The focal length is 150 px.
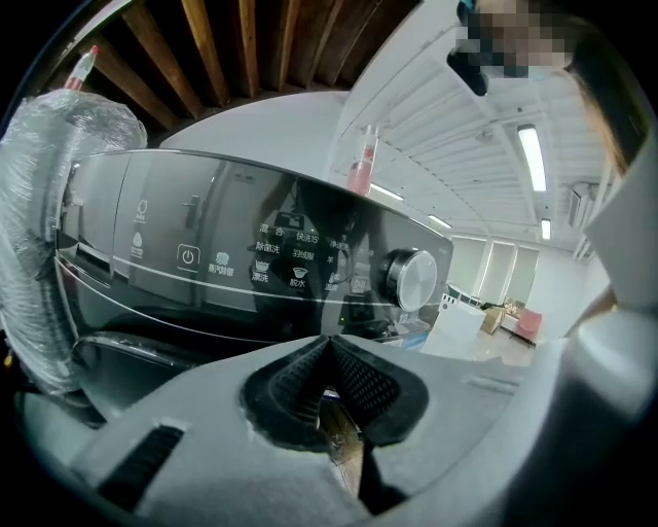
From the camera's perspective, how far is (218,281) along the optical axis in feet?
0.311

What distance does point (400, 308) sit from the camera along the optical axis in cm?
15.6

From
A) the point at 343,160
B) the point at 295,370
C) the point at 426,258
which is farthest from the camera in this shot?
the point at 343,160

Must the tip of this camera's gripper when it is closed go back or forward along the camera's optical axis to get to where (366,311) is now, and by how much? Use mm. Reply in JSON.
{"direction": "forward", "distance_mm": 30}

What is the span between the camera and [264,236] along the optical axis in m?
0.101

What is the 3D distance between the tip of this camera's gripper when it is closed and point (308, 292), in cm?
3.7

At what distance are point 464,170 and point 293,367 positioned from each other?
11.238 feet

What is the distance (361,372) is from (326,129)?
196.1 cm

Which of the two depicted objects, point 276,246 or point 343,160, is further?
point 343,160

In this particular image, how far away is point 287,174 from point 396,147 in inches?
119.64

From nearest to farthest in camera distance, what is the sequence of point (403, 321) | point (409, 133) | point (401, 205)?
point (403, 321), point (409, 133), point (401, 205)

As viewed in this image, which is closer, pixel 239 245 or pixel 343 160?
pixel 239 245

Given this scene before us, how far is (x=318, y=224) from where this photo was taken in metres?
0.113

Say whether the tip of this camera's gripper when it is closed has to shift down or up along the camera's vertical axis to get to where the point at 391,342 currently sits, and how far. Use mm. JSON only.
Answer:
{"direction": "down", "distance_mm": 43}

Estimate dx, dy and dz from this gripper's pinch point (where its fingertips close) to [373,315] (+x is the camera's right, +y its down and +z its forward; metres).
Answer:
(0.035, 0.001, 0.034)

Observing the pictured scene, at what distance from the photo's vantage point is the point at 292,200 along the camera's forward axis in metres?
0.104

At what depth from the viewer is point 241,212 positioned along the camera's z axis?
0.306 ft

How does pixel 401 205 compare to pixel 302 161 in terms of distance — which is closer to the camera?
pixel 302 161

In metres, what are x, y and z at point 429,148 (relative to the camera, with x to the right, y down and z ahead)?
(1.579, -1.757, 1.899)

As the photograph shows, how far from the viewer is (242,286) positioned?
101 millimetres

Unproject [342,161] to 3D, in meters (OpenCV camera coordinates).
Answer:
(0.303, -2.246, 3.193)

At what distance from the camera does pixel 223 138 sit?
1.037 meters

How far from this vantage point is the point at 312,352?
8.7cm

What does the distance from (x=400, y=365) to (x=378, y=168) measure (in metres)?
3.790

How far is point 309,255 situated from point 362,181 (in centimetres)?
21.9

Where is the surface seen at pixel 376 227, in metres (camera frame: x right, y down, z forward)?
(0.041, -0.028, 0.131)
